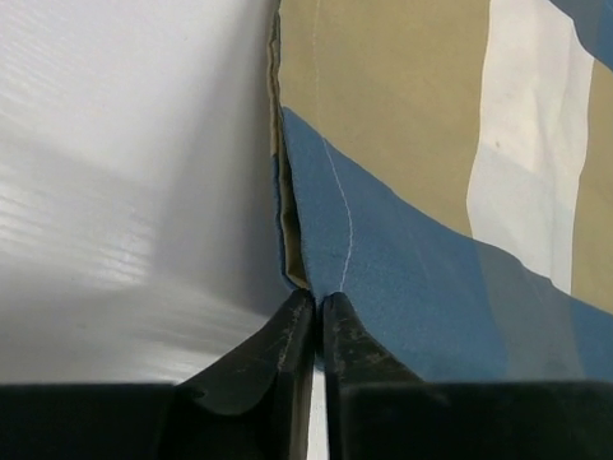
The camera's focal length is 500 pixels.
Give me the range from the camera to the spot at x=96, y=311. (in mm) -> 165 millimetres
Give me the range from the camera to the spot at x=219, y=15. (in mm) -> 200 millimetres
Quick one: depth of the spot at x=241, y=390? (in mm) -> 77 millimetres
Let me know the depth of the spot at x=187, y=212. (in mm) -> 185 millimetres
Say which is more distant from the camera: the spot at x=565, y=92 or the spot at x=442, y=352. -> the spot at x=565, y=92
What's the camera depth reading for the spot at x=337, y=29? (in mm) -> 229 millimetres
